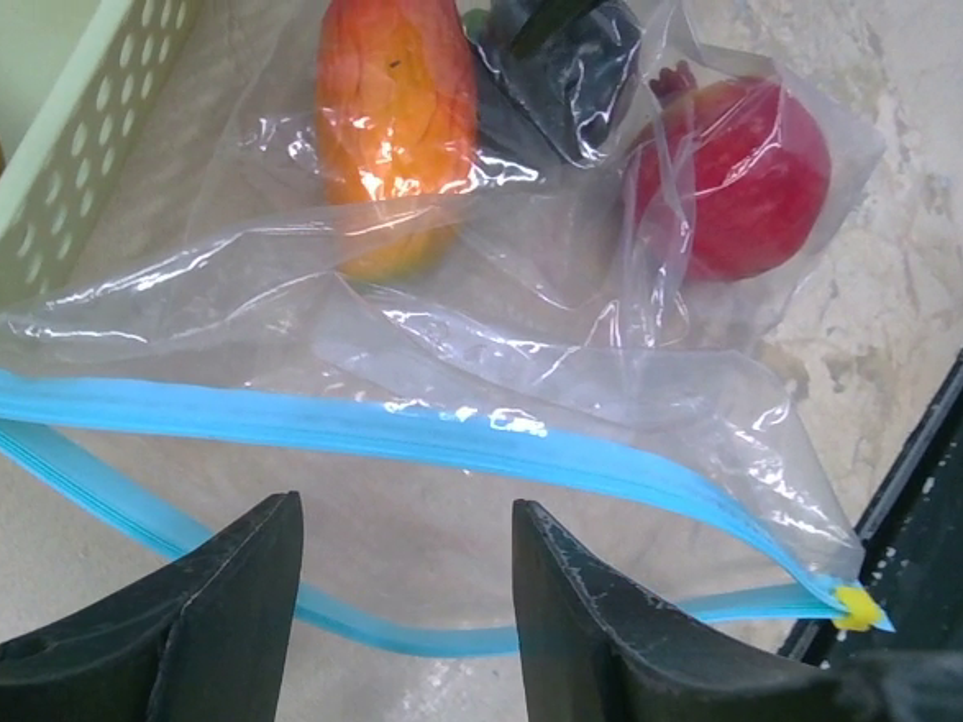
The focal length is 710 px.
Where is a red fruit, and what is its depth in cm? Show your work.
Position in the image: (737, 122)
Opposite edges: (733, 79), (769, 270)
Apparent size = sqrt((769 - 733)^2 + (270 - 79)^2) = 194 px
Physical size ≈ 6.9 cm
Depth = focal length * physical size / apparent size = 710 * 6.9 / 194 = 25.3 cm
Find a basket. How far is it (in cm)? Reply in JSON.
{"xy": [86, 73], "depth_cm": 14.7}
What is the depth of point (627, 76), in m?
0.25
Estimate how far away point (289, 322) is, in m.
0.23
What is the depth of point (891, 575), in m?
0.29
